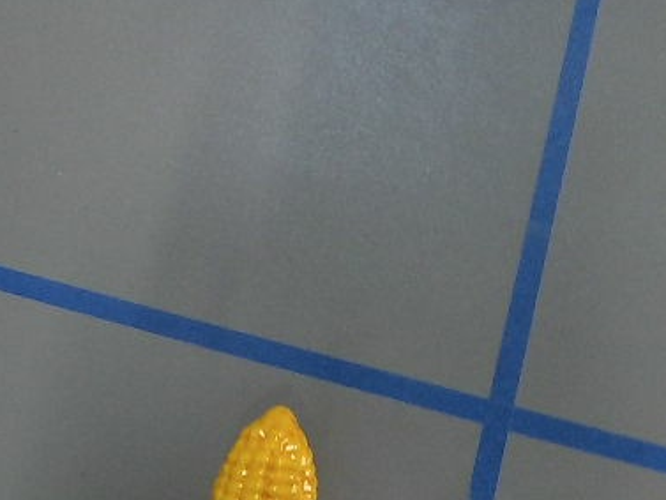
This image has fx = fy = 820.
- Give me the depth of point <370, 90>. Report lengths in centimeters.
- It's 35.4 cm away.
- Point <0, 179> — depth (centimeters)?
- The depth is 33.5 cm.
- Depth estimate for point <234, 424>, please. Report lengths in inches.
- 12.9 in, roughly.
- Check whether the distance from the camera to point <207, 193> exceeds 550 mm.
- no
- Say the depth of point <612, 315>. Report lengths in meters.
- The camera is 0.345 m from point <612, 315>.
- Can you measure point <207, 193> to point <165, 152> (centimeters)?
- Best guess: 2.6 cm.
